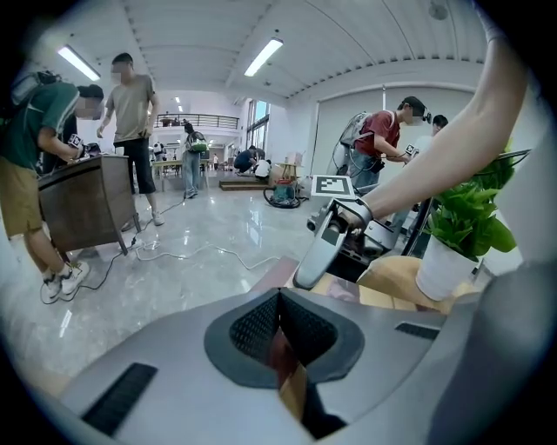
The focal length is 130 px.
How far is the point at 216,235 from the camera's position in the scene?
44.50 inches

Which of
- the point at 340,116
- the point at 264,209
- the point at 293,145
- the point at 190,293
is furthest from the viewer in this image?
the point at 293,145

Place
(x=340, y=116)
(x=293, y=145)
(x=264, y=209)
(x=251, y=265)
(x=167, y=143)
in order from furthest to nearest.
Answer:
(x=167, y=143) > (x=293, y=145) > (x=340, y=116) > (x=264, y=209) > (x=251, y=265)

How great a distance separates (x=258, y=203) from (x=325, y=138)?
7.888ft

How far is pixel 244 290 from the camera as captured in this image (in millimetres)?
649

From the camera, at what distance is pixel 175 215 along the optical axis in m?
1.431

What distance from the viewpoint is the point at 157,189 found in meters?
2.622

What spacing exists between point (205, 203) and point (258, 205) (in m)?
0.873

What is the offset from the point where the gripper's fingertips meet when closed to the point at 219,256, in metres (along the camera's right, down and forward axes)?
(-0.421, 0.180, 0.763)

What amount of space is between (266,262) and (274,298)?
2.725ft

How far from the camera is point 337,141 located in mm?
2608

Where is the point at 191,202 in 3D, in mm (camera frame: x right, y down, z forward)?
(-1432, -350, 1950)

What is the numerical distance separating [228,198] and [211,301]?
2106 mm

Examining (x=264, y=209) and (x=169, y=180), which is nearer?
(x=264, y=209)

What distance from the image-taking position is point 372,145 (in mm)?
868

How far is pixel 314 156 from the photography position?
3235mm

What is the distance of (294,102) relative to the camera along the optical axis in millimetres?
3056

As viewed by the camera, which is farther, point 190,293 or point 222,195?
point 222,195

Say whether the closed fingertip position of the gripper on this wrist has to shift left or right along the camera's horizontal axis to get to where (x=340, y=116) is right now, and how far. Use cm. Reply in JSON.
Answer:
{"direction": "right", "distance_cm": 141.3}

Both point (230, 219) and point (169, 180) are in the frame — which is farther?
point (169, 180)

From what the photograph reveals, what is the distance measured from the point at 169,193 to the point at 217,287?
3006 mm

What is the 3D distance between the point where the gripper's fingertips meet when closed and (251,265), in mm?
782

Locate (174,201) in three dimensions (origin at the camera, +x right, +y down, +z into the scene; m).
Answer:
(-1.834, -0.404, 1.967)

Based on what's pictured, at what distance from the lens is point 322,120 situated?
2.753m

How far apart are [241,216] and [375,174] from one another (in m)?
1.521

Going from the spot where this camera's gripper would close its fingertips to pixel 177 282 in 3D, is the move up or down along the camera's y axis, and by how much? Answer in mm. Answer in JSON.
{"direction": "down", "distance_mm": 278}

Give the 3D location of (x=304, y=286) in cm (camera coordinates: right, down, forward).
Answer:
(2.7, 6.6, 13.0)
